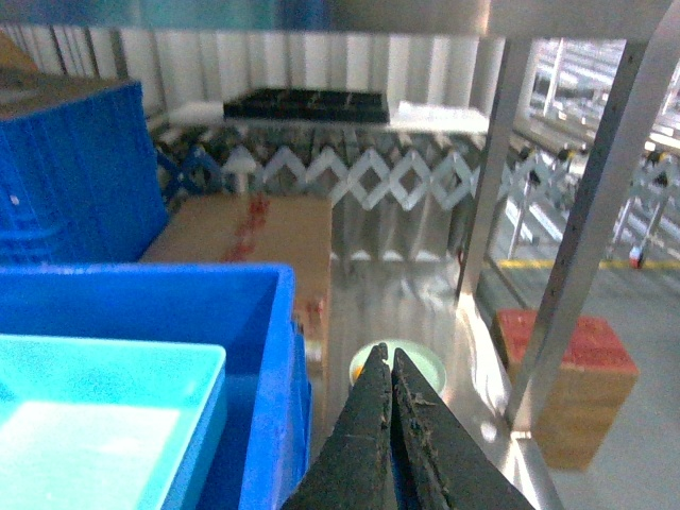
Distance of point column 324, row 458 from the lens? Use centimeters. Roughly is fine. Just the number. 7
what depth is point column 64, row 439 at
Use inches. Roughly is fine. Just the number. 19
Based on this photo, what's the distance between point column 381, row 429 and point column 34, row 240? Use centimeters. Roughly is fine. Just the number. 71
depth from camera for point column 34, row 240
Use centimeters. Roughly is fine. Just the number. 61
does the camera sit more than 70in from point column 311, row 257 Nope
